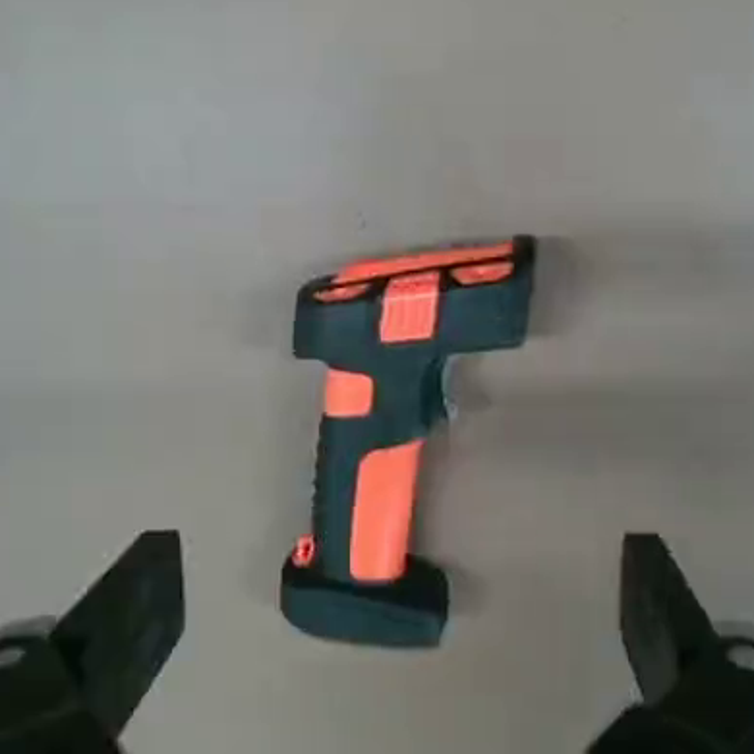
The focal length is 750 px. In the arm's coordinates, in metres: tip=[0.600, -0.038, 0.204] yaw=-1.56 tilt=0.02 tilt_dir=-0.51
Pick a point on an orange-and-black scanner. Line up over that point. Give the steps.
Orange-and-black scanner: at (385, 323)
Going straight down, the gripper lands at: (428, 381)
Offset right in the image ≈ -0.016 m
Offset up in the image ≈ 0.026 m
Image right, in the arm's axes = (cos(yaw), sin(yaw)) = (cos(-1.56), sin(-1.56)) = (0.011, -1.000)
Image up, in the arm's axes = (-sin(yaw), cos(yaw)) = (1.000, 0.011)
Move = offset right × image right + offset up × image up = -0.016 × (0.011, -1.000) + 0.026 × (1.000, 0.011) = (0.026, 0.016) m
New position = tip + move = (0.600, -0.038) + (0.026, 0.016) = (0.626, -0.022) m
Distance to move = √(0.026² + 0.016²) = 0.031 m
Lined up to begin with (within 0.02 m)? 0.031 ≥ 0.02, so no
